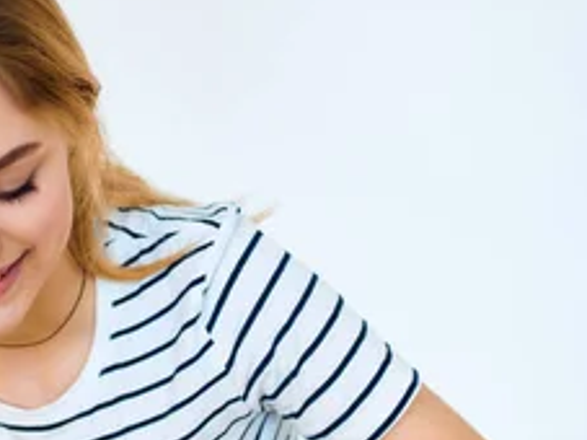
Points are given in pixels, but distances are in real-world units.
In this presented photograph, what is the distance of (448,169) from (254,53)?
315mm

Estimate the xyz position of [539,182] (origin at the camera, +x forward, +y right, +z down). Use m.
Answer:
(2.00, 0.33, -0.05)

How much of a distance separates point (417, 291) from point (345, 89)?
0.98 ft

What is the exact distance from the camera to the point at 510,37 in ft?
6.58

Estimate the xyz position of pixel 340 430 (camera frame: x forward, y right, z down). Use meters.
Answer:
(1.08, 0.03, 0.16)

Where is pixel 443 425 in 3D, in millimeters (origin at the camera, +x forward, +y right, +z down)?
(1070, 109, 151)

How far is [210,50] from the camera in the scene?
2.05 metres

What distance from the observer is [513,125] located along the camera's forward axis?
201 centimetres

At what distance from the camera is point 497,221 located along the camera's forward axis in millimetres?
2006

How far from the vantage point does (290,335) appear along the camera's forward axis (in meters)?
1.10

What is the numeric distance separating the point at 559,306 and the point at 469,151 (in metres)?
0.24

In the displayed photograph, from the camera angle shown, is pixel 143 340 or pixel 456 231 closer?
pixel 143 340

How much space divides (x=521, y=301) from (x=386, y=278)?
0.60 ft

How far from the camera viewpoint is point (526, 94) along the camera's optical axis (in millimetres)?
2003

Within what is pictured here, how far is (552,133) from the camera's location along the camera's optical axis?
2001 millimetres

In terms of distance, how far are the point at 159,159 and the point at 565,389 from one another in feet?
2.11

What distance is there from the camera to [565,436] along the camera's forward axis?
197 cm

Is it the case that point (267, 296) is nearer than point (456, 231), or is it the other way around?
point (267, 296)

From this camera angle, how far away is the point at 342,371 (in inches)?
42.3

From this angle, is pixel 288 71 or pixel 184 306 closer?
pixel 184 306

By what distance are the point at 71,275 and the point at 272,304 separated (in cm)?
17
